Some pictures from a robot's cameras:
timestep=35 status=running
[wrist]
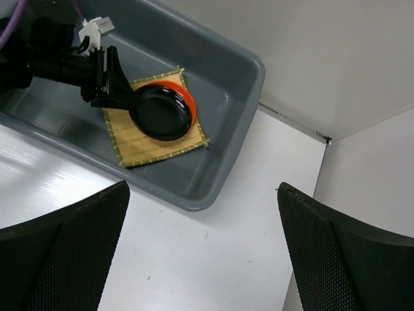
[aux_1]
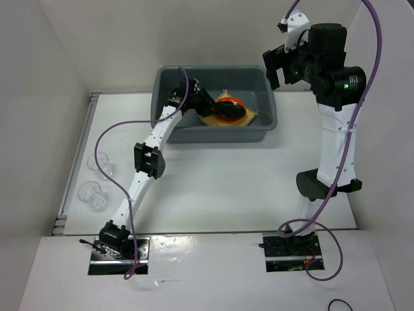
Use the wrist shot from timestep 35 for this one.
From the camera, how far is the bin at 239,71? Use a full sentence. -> Seen from the camera, the bin at 239,71 lies at a depth of 61 cm.
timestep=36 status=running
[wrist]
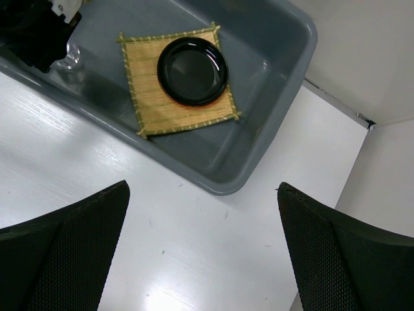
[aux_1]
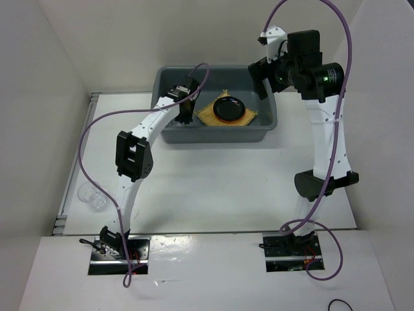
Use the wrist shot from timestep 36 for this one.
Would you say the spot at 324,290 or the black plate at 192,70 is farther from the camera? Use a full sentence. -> Ranking the spot at 324,290 and the black plate at 192,70 by depth, the farther comes out as the black plate at 192,70.
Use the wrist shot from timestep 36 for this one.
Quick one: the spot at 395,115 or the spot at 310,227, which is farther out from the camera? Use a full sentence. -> Of the spot at 310,227 and the spot at 395,115, the one sitting further away is the spot at 395,115.
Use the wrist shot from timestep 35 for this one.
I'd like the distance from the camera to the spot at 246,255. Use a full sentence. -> The spot at 246,255 appears at a camera distance of 60 cm.
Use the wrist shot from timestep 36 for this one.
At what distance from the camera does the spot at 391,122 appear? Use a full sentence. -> The camera is separated from the spot at 391,122 by 62 cm.
